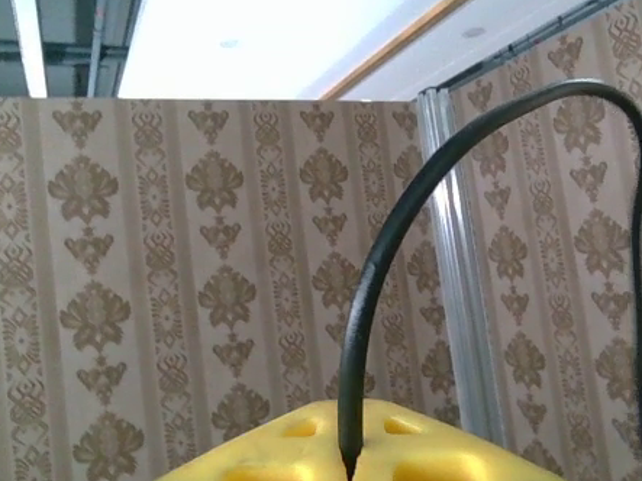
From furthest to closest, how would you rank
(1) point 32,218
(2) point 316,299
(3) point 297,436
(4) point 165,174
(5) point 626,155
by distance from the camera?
1. (2) point 316,299
2. (4) point 165,174
3. (1) point 32,218
4. (5) point 626,155
5. (3) point 297,436

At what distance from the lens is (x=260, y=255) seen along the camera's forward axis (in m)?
0.678

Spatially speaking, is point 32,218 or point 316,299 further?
point 316,299

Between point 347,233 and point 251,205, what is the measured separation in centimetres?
12.9

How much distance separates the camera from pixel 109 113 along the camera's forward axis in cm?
63.0

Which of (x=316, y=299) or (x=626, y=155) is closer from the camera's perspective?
(x=626, y=155)

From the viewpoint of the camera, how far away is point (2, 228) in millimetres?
583

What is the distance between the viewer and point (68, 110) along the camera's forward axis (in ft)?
2.019

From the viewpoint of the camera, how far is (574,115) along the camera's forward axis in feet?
1.992

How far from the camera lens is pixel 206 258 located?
2.145ft

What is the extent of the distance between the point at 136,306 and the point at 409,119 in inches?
16.96

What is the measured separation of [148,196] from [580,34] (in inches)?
19.88

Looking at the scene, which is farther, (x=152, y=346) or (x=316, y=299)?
(x=316, y=299)

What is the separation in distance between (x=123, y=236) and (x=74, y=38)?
445.0 centimetres

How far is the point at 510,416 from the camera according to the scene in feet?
2.456

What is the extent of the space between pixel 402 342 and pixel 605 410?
0.255 m

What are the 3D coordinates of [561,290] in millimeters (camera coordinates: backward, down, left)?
(-651, 58, -280)

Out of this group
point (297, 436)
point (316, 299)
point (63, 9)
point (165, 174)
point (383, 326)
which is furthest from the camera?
point (63, 9)

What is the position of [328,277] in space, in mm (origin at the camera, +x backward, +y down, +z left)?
(-707, 45, -9)

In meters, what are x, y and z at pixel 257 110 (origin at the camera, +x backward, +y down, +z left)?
(-0.696, -0.160, 0.078)

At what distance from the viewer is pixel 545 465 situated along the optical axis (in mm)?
700

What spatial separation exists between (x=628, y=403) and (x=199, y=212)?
510 mm

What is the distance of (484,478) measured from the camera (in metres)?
0.068
